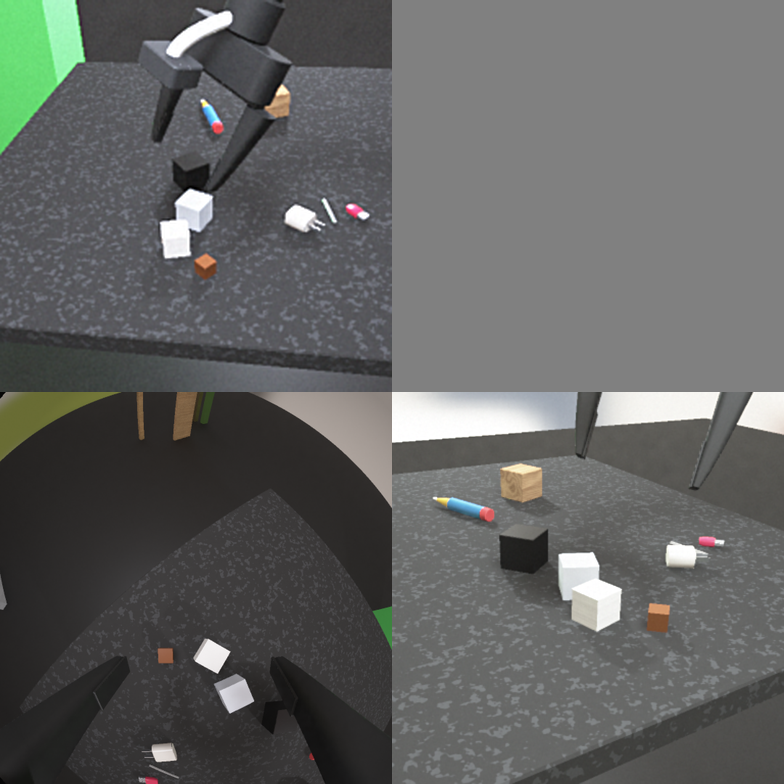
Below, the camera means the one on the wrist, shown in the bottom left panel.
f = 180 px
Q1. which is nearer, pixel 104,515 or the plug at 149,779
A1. the plug at 149,779

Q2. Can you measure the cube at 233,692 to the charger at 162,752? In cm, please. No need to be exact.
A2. around 15 centimetres

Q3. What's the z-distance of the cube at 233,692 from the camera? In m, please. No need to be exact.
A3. around 0.20 metres

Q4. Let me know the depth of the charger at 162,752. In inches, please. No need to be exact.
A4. around 7 inches

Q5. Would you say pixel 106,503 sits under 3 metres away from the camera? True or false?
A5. true

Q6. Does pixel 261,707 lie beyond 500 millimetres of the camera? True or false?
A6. false

